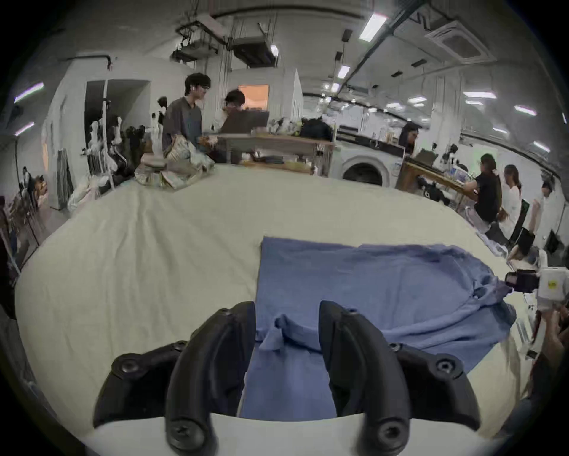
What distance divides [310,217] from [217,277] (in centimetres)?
27.8

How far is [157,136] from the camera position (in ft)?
7.910

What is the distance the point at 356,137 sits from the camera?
1029 mm

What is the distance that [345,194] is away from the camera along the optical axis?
2.095 ft

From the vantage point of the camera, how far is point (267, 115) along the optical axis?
1.340 meters

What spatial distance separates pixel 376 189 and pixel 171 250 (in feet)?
3.006

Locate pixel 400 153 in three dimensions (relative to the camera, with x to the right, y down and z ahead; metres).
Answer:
(0.896, -0.584, 1.025)

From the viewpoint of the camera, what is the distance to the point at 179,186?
1.659ft

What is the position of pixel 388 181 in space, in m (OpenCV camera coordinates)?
(0.833, -0.378, 1.163)

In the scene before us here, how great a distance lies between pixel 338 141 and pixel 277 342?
1235mm

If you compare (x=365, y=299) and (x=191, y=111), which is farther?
(x=191, y=111)

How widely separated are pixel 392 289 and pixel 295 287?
167 mm

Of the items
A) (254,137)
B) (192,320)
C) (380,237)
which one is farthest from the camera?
(254,137)

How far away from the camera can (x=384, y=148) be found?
1.027 meters

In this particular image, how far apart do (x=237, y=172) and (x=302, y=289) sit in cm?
65.7

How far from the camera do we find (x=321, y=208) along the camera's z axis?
0.486 m

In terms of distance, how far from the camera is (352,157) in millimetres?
1110

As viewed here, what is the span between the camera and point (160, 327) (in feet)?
0.491

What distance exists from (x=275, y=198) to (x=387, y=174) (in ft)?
3.590

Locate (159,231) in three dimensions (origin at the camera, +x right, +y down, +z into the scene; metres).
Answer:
(-0.271, 0.007, 0.301)

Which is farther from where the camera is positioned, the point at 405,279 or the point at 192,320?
the point at 405,279

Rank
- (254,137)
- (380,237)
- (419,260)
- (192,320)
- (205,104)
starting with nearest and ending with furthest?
1. (192,320)
2. (419,260)
3. (380,237)
4. (254,137)
5. (205,104)

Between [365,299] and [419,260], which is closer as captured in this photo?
[365,299]
